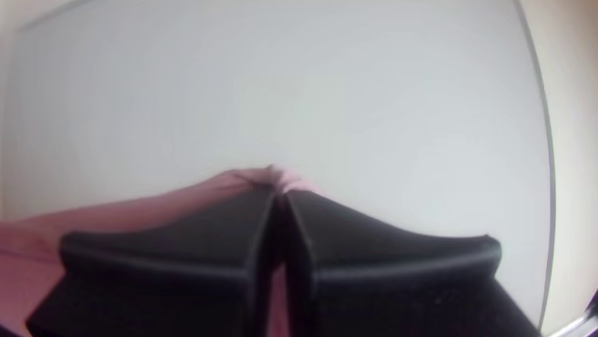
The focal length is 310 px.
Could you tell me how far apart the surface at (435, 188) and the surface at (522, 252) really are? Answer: 341 mm
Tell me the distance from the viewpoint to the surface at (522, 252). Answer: 654 mm
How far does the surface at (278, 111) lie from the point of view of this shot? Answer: 697 mm
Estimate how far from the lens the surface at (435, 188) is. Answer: 672 mm
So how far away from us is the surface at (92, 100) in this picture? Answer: 738 mm
